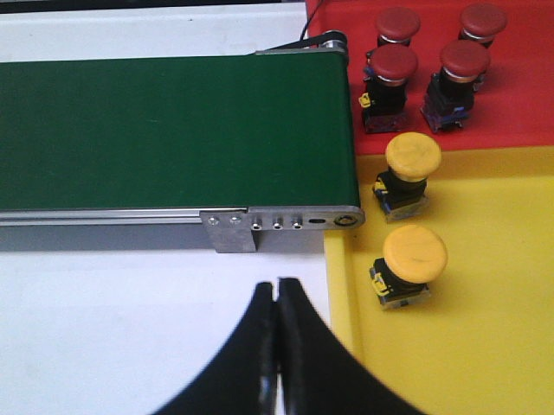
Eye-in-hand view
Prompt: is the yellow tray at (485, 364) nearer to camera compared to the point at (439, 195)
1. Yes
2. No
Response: 1

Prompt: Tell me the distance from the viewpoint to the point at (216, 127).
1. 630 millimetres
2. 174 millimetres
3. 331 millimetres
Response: 3

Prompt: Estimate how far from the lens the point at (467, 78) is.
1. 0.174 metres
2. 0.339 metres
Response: 2

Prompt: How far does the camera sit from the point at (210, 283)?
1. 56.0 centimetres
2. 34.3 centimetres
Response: 2

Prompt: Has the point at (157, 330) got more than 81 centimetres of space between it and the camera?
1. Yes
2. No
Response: 2

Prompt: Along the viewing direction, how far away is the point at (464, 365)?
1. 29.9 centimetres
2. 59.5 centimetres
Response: 1

